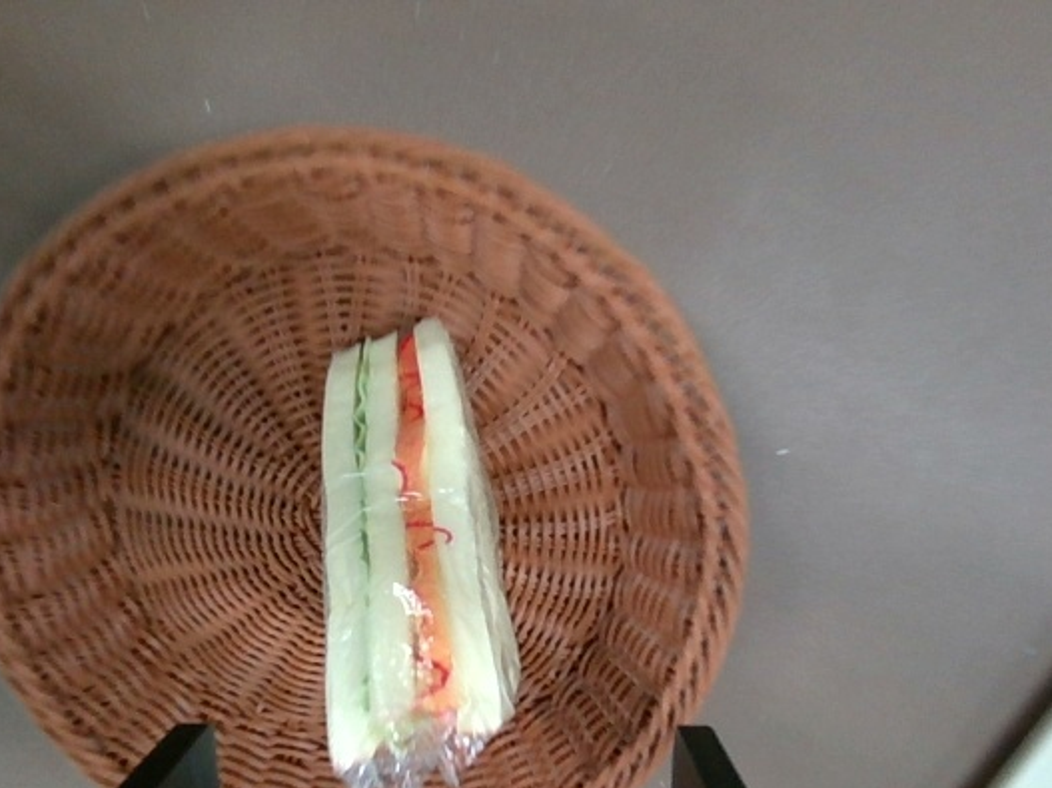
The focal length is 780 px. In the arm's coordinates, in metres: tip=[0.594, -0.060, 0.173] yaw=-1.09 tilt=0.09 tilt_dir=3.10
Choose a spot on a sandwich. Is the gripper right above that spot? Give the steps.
Sandwich: at (410, 559)
Going straight down, the gripper lands at: (477, 603)
Error right in the picture: about -0.021 m
Error up in the picture: about 0.012 m
Picture right, in the arm's axes = (cos(yaw), sin(yaw)) = (cos(-1.09), sin(-1.09)) = (0.462, -0.887)
Picture up, in the arm's axes = (-sin(yaw), cos(yaw)) = (0.887, 0.462)
Move = error right * picture right + error up * picture up = -0.021 * (0.462, -0.887) + 0.012 * (0.887, 0.462) = (0.001, 0.024) m
Goal = tip + move = (0.594, -0.060) + (0.001, 0.024) = (0.595, -0.036) m
Distance to move = sqrt(0.001^2 + 0.024^2) = 0.024 m
Lined up (within 0.02 m)? 0.024 >= 0.02, so no
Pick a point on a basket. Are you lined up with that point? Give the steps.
Basket: at (106, 439)
Going straight down, the gripper lands at: (477, 603)
Error right in the picture: about -0.160 m
Error up in the picture: about 0.034 m
Picture right, in the arm's axes = (cos(yaw), sin(yaw)) = (cos(-1.09), sin(-1.09)) = (0.462, -0.887)
Picture up, in the arm's axes = (-sin(yaw), cos(yaw)) = (0.887, 0.462)
Move = error right * picture right + error up * picture up = -0.160 * (0.462, -0.887) + 0.034 * (0.887, 0.462) = (-0.044, 0.158) m
Goal = tip + move = (0.594, -0.060) + (-0.044, 0.158) = (0.550, 0.098) m
Distance to move = sqrt((-0.044)^2 + 0.158^2) = 0.164 m
Lined up (within 0.02 m)? 0.164 >= 0.02, so no
